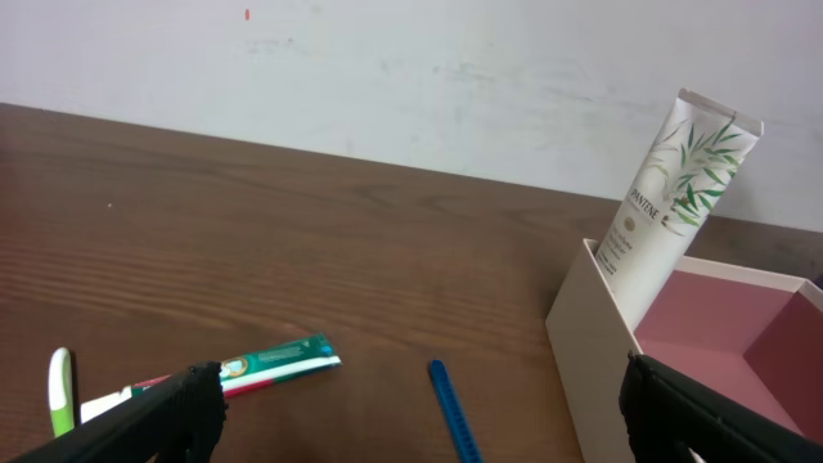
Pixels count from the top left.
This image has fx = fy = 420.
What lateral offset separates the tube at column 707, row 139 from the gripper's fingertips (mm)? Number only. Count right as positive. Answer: 165
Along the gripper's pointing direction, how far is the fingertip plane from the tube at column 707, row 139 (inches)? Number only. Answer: 6.4
